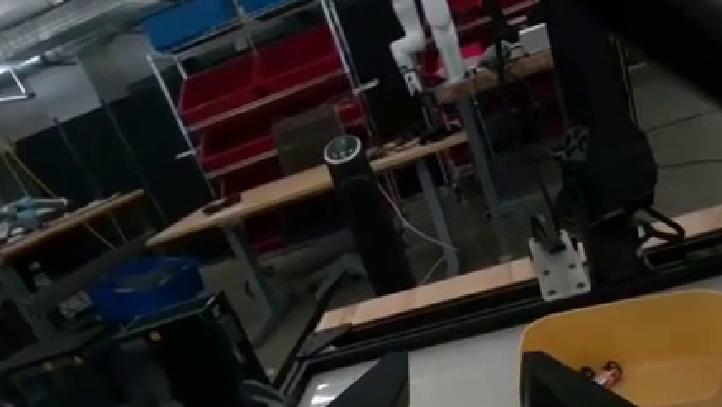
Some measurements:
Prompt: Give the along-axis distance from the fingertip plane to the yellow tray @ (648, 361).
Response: 28.8 cm more.

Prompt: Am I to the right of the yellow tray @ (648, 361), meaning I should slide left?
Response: no

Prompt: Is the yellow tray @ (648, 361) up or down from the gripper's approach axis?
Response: Move the gripper down.

